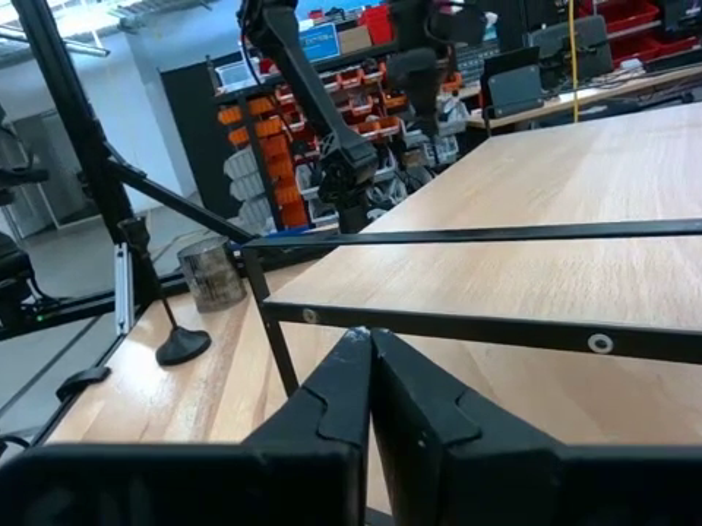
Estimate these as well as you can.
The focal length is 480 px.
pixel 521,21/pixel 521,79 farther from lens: pixel 521,21
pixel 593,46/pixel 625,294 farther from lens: pixel 593,46
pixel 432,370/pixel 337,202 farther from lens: pixel 337,202
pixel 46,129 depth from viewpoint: 13.5 ft
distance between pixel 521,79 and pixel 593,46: 2.9 ft
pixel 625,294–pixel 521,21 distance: 12.3 ft
